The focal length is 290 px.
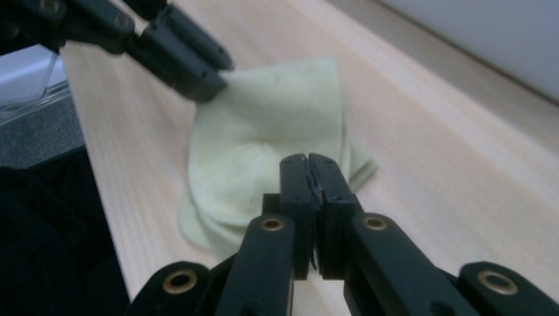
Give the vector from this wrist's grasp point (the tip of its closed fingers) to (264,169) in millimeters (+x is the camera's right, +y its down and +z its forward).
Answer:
(-16, -1, 23)

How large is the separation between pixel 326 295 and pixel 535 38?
0.585ft

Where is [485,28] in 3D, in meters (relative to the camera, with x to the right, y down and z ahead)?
(0.128, -0.080, 0.175)

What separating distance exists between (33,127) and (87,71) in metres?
1.137

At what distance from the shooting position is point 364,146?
0.545ft

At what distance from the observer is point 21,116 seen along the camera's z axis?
1.089 meters

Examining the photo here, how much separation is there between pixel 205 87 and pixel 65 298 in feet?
0.637

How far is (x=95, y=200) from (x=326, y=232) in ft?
0.853

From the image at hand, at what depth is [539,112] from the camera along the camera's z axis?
0.559 ft

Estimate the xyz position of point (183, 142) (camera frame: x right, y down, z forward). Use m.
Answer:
(-0.059, -0.009, 0.177)

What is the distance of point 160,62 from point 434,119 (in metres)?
0.155

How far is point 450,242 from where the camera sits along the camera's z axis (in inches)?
5.30

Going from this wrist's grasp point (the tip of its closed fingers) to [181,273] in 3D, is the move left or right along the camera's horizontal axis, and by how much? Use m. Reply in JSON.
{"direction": "left", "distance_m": 0.029}

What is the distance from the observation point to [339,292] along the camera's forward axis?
0.416ft

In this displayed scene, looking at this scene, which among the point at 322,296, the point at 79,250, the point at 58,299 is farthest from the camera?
the point at 79,250

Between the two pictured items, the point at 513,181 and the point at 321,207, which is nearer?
the point at 321,207

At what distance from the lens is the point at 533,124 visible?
0.546 ft

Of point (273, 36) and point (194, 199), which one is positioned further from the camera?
point (273, 36)

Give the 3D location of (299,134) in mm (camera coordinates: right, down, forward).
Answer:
(10, -11, 140)

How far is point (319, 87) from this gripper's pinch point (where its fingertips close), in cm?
4.4

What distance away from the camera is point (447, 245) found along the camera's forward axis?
134mm

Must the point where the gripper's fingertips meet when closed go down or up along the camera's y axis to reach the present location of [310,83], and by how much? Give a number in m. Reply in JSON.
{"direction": "up", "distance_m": 0.041}

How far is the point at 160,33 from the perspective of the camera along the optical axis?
11.7 cm

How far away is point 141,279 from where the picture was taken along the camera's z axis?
0.134 m

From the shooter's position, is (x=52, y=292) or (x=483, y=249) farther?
(x=52, y=292)

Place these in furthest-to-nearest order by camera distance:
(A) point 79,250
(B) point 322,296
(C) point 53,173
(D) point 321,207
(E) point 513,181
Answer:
1. (C) point 53,173
2. (A) point 79,250
3. (E) point 513,181
4. (B) point 322,296
5. (D) point 321,207
